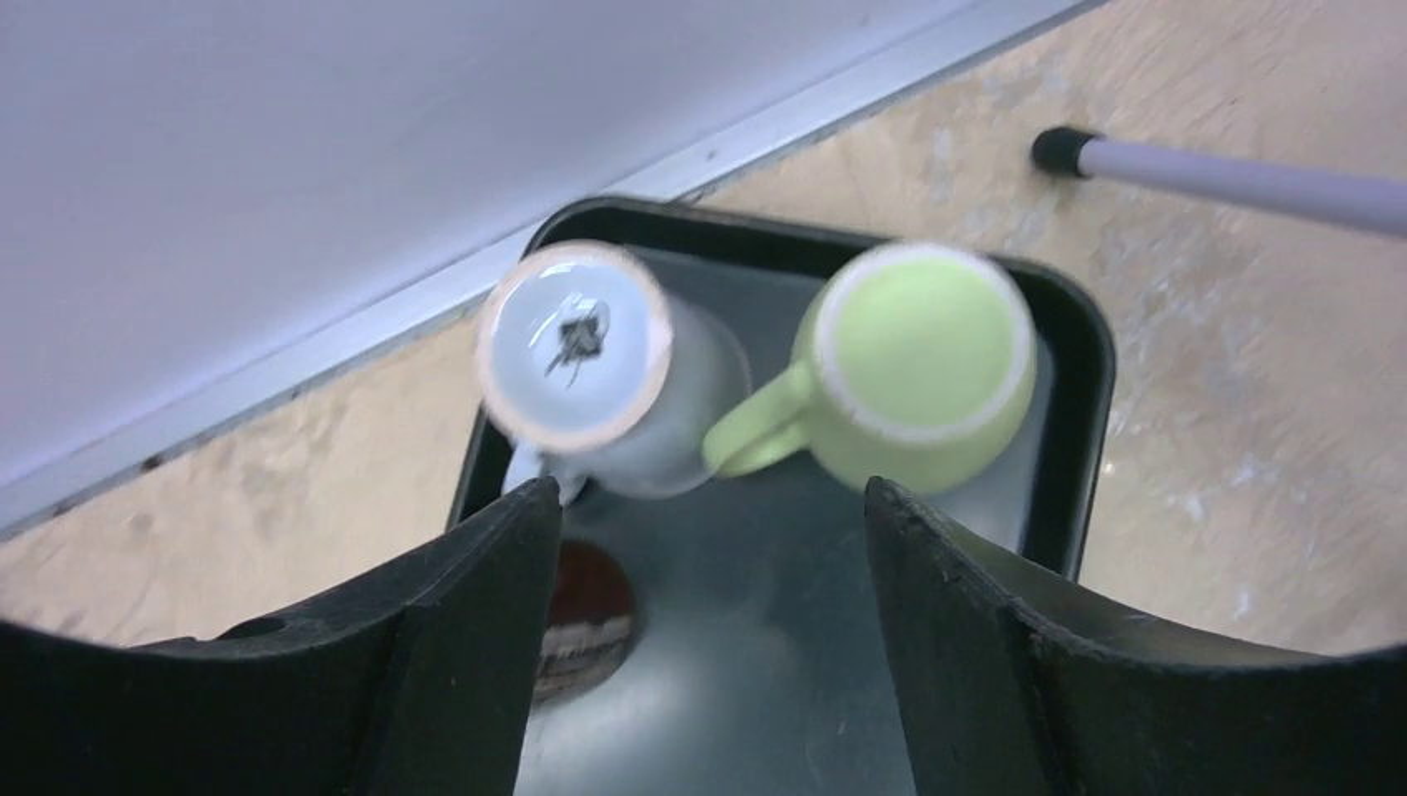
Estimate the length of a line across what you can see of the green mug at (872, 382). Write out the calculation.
Real span ≈ 7.6 cm
Edge pixels: (861, 490), (888, 244)
Apparent span = √((888 − 861)² + (490 − 244)²) = 247 px
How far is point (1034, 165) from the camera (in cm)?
29.9
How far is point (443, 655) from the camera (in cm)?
8.8
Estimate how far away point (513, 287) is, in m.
0.228
